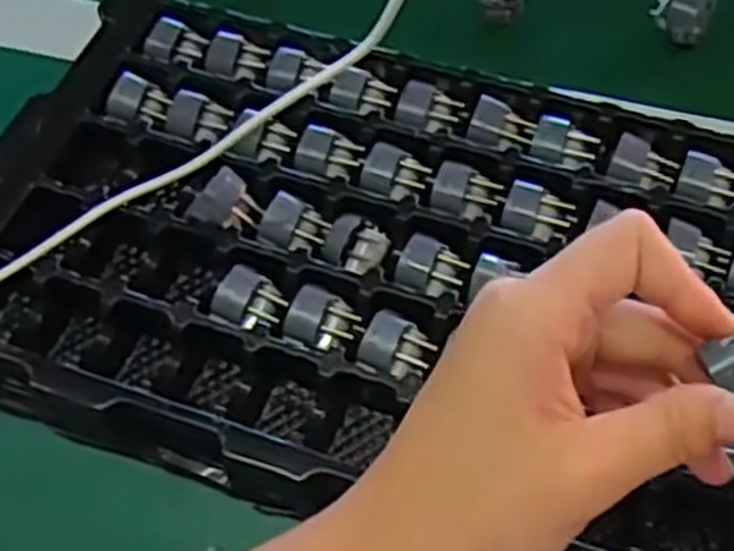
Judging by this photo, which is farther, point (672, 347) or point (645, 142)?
point (645, 142)

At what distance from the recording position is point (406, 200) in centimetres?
40.1

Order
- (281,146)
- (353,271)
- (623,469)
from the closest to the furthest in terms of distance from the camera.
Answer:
(623,469) < (353,271) < (281,146)

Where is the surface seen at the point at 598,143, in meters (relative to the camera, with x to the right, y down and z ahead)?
(0.102, -0.058, 0.402)

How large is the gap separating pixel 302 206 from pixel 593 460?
20.1 centimetres

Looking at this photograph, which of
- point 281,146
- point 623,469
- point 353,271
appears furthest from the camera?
point 281,146

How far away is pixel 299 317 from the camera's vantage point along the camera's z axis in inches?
15.06

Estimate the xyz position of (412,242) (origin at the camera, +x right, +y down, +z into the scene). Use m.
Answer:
(0.020, -0.014, 0.389)

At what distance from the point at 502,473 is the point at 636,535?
0.101 meters

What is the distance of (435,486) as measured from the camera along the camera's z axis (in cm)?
25.7

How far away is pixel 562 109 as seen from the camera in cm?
41.1

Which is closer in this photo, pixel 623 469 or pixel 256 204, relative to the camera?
pixel 623 469

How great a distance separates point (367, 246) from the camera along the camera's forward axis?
0.392 meters

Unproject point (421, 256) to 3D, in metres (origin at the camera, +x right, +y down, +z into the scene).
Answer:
(0.023, -0.008, 0.383)

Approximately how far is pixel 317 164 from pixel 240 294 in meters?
0.070

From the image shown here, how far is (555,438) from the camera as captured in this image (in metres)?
0.250

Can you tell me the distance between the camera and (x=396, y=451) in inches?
10.77

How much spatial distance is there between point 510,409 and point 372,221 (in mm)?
163

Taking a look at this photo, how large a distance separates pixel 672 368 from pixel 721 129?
0.160 meters

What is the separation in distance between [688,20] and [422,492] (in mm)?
304

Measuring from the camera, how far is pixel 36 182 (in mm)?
435

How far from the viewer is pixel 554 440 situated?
25.0cm

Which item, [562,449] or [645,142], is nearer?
[562,449]
